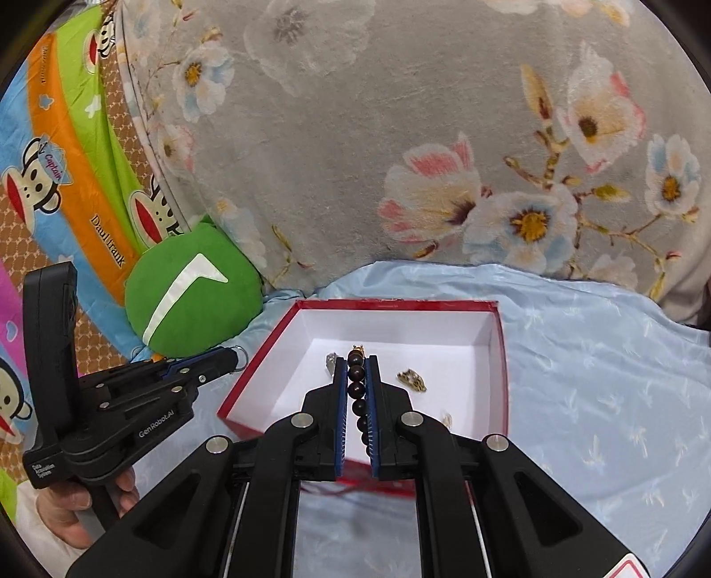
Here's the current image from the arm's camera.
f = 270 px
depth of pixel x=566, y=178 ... 29 centimetres.
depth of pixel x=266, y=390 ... 39 centimetres.
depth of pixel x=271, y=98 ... 34 centimetres.
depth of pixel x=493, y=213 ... 39 centimetres.
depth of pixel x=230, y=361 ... 19 centimetres.
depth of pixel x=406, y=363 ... 42 centimetres.
